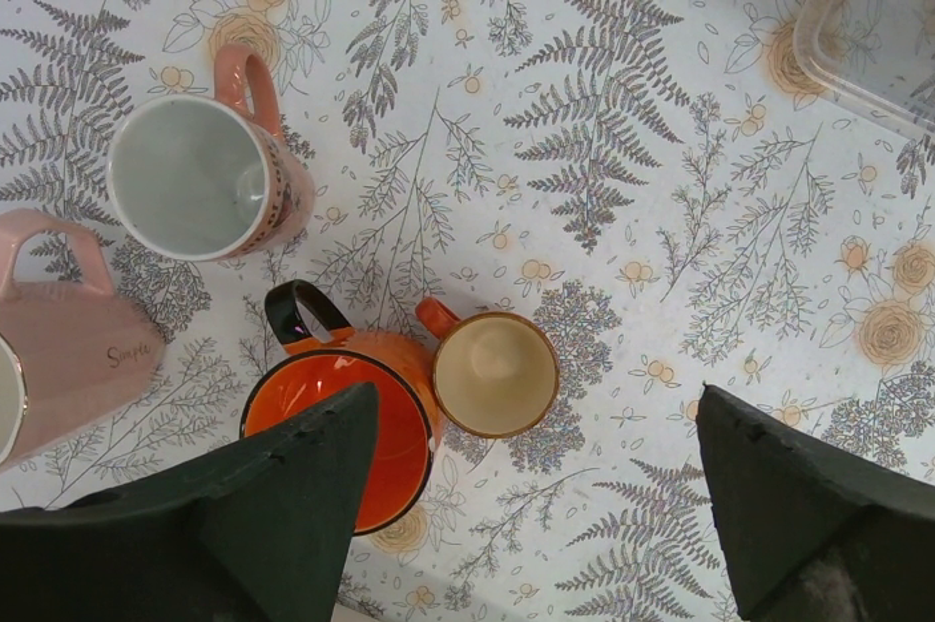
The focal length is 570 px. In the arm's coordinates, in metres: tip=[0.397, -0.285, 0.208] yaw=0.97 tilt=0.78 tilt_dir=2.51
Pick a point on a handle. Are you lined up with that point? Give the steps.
Handle: at (8, 231)
Where the gripper would land if lowered straight down: (527, 337)
Gap right in the picture ≈ -0.210 m
Gap up in the picture ≈ 0.048 m
Picture right, in the arm's axes = (cos(yaw), sin(yaw)) = (cos(0.97), sin(0.97)) = (0.565, 0.825)
Picture up, in the arm's axes = (-sin(yaw), cos(yaw)) = (-0.825, 0.565)
Move = gap right * picture right + gap up * picture up = -0.210 * (0.565, 0.825) + 0.048 * (-0.825, 0.565) = (-0.158, -0.146) m
Target = tip + move = (0.397, -0.285) + (-0.158, -0.146) = (0.239, -0.431) m
Length of the move = sqrt((-0.158)^2 + (-0.146)^2) = 0.215 m
Lined up (within 0.02 m)? 0.215 >= 0.02, so no
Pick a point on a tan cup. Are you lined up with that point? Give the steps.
Tan cup: at (498, 358)
Where the gripper would land if lowered straight down: (527, 337)
Gap right in the picture ≈ -0.016 m
Gap up in the picture ≈ -0.011 m
Picture right, in the arm's axes = (cos(yaw), sin(yaw)) = (cos(0.97), sin(0.97)) = (0.565, 0.825)
Picture up, in the arm's axes = (-sin(yaw), cos(yaw)) = (-0.825, 0.565)
Move = gap right * picture right + gap up * picture up = -0.016 * (0.565, 0.825) + (-0.011) * (-0.825, 0.565) = (0.000, -0.019) m
Target = tip + move = (0.397, -0.285) + (0.000, -0.019) = (0.397, -0.304) m
Length of the move = sqrt(0.000^2 + (-0.019)^2) = 0.019 m
Lined up (within 0.02 m)? 0.019 < 0.02, so yes
